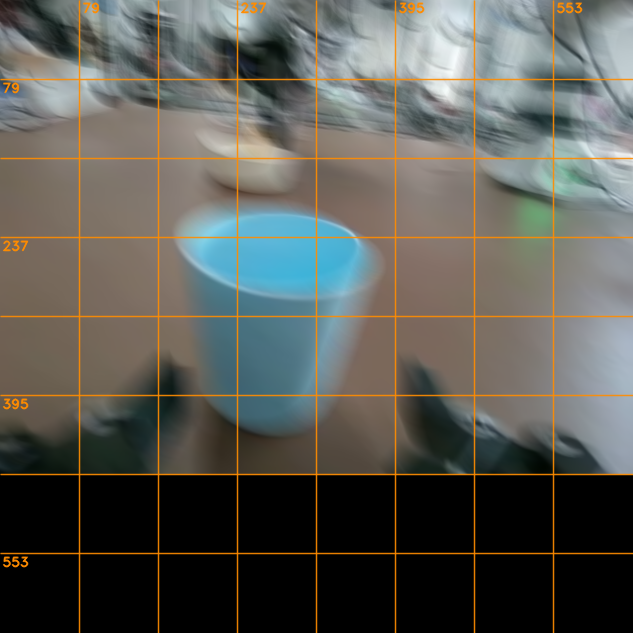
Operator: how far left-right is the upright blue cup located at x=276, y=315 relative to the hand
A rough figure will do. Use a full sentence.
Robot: The side offset from the fingertips to the upright blue cup located at x=276, y=315 works out to 6 millimeters to the left.
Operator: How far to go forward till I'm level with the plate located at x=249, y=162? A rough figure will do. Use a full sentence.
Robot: Counting only the direction the gripper points, the plate located at x=249, y=162 is ahead of the jaw tips by 355 millimeters.
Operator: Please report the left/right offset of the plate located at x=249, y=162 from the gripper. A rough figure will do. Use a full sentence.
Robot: Lining my fingers up with the plate located at x=249, y=162 takes a sideways move of 86 millimeters to the left.
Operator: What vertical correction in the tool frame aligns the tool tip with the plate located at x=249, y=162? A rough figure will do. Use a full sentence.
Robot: The TCP, moving up or down in the tool frame to center on the plate located at x=249, y=162, needs to go 110 millimeters up.
